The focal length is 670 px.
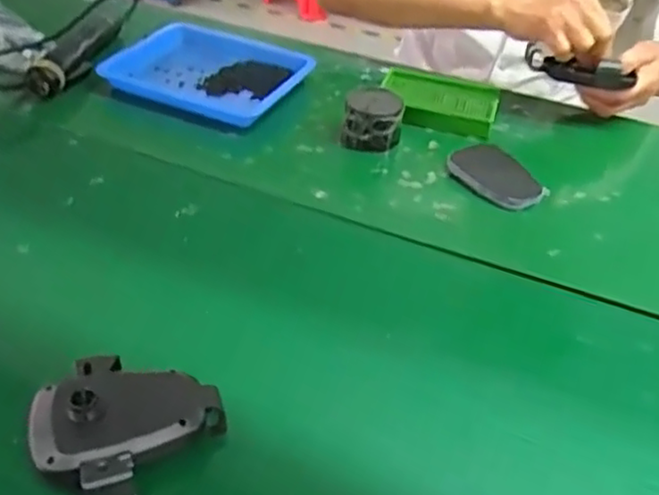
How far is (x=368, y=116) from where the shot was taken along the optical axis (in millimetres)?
702

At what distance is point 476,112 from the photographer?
78.5 centimetres

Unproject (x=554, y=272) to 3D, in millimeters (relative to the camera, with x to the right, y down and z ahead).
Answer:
(195, 21, 586)

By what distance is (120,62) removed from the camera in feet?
2.794

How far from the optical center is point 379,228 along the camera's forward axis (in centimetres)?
63.3

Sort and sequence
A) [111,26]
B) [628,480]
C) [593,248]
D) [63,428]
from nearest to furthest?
[63,428], [628,480], [593,248], [111,26]

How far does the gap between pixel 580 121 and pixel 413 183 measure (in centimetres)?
28.7

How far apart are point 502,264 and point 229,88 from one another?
1.347ft

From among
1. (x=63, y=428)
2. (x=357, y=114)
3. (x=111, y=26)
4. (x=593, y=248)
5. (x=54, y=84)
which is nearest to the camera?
(x=63, y=428)

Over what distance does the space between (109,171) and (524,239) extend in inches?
15.65

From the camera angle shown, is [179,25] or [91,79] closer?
[91,79]

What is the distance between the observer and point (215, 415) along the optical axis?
44.2 cm

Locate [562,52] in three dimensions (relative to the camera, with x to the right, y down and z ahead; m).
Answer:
(0.250, -0.210, 0.726)

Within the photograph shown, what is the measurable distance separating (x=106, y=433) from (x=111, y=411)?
0.044 feet

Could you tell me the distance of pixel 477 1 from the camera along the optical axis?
30.70 inches

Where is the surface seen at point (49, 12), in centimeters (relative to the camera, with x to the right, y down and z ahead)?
(-42.4, -35.5, 102.0)

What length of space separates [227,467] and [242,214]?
255 millimetres

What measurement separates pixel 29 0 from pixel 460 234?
75.5 centimetres

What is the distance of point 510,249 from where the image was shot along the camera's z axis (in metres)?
0.609

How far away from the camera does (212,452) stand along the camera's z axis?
44.6 cm

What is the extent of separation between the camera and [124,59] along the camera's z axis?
858 millimetres

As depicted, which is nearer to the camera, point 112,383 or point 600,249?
point 112,383

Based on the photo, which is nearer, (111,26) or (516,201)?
(516,201)
